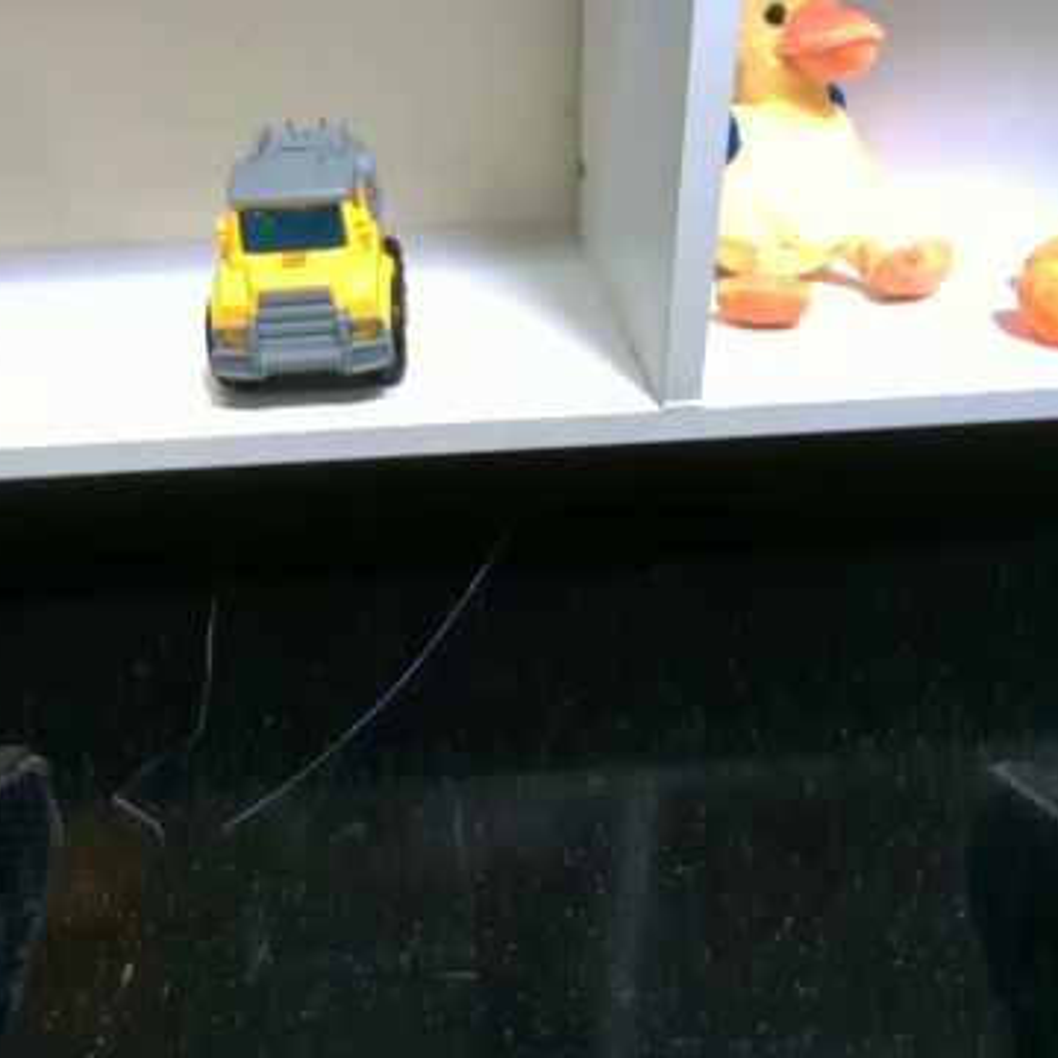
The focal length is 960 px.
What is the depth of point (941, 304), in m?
0.36
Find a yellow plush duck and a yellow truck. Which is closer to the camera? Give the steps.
Yellow plush duck: at (800, 218), depth ≈ 35.9 cm
Yellow truck: at (310, 274), depth ≈ 28.5 cm
Compare the depths: 28.5 < 35.9
Closer: yellow truck
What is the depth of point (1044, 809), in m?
0.08
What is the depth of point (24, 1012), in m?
0.24
